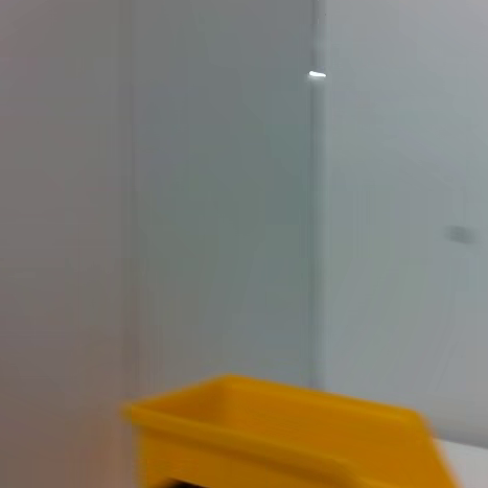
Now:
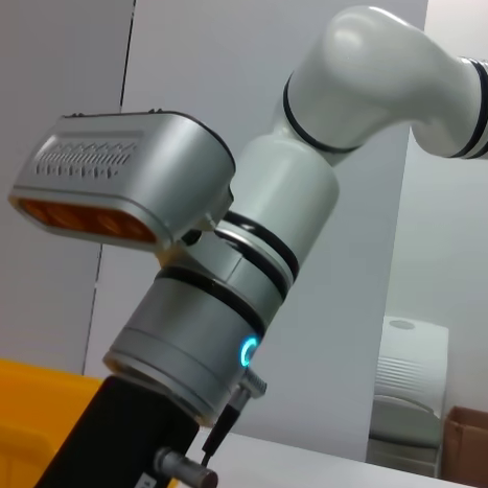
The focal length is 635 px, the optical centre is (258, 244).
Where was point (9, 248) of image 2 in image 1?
[233, 268]
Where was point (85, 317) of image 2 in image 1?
[298, 327]
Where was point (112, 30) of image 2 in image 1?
[300, 49]
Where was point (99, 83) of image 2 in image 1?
[293, 101]
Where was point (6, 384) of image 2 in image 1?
[257, 397]
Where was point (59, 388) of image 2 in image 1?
[306, 401]
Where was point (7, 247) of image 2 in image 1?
[231, 267]
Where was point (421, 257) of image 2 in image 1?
out of view
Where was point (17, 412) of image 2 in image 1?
[269, 424]
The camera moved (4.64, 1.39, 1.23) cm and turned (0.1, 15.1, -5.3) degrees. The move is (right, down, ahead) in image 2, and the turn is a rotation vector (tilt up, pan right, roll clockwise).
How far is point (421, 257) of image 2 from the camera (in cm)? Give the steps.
Same point in image 1: out of view, so can't triangulate
Estimated depth ≈ 304.6 cm
